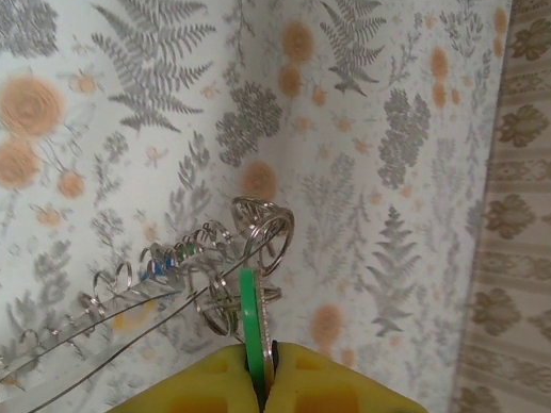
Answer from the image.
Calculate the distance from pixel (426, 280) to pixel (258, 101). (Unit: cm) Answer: 33.3 cm
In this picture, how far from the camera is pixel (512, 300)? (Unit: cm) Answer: 60.3 cm
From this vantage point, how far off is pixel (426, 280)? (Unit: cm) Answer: 55.3 cm
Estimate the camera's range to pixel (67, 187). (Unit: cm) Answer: 28.9 cm
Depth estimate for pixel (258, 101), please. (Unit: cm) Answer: 38.6 cm
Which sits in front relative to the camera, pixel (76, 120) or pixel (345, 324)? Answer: pixel (76, 120)
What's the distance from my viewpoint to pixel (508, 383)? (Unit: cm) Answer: 58.2 cm
